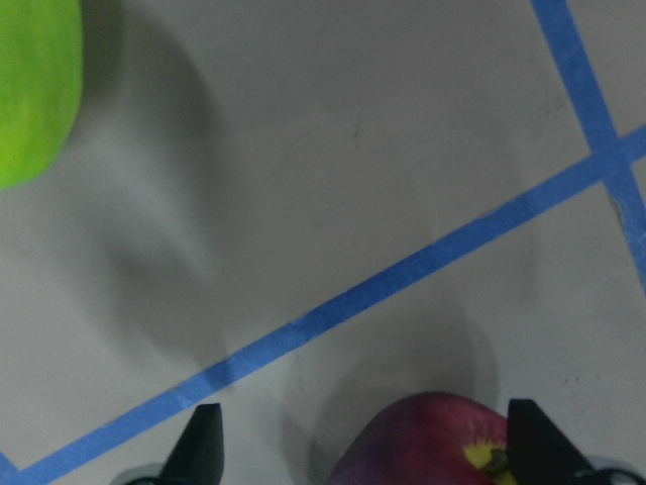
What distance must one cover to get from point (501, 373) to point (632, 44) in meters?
0.119

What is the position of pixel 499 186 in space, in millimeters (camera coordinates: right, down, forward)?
(58, -19, 156)

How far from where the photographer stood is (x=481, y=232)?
0.525 ft

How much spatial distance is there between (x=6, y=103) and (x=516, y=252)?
0.150 metres

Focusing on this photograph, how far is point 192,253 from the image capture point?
15.3 cm

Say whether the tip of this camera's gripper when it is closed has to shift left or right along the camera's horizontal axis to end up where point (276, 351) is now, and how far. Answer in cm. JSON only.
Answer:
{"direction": "left", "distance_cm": 3.0}

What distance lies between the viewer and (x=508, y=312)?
16.9 cm

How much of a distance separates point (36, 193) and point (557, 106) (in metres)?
0.166

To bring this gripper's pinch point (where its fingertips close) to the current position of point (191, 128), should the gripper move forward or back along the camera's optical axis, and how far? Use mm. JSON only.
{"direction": "back", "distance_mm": 18}

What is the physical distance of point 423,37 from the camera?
141 mm

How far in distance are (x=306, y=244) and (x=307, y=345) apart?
0.122ft

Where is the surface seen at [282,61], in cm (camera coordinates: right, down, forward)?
(-1.3, -5.4, 13.9)

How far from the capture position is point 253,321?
0.529 ft

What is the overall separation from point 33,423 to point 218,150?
11.7 centimetres

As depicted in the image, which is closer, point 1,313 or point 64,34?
point 64,34

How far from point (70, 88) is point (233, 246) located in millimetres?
66

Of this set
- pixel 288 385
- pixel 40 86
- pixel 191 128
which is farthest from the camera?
pixel 288 385

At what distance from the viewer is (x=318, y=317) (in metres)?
0.163

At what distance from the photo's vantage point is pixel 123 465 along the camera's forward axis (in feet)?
0.564

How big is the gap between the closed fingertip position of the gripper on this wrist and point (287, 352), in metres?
0.033

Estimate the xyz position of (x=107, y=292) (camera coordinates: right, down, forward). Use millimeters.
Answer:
(-72, 16, 154)

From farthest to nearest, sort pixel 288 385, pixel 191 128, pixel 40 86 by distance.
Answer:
pixel 288 385, pixel 191 128, pixel 40 86

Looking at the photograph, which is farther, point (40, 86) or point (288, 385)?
point (288, 385)

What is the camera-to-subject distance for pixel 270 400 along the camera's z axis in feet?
0.558

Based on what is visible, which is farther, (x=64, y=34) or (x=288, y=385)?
(x=288, y=385)

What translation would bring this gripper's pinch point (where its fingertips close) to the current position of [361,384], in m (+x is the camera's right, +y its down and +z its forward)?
(0.001, -0.006, 0.012)

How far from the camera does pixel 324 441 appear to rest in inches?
6.97
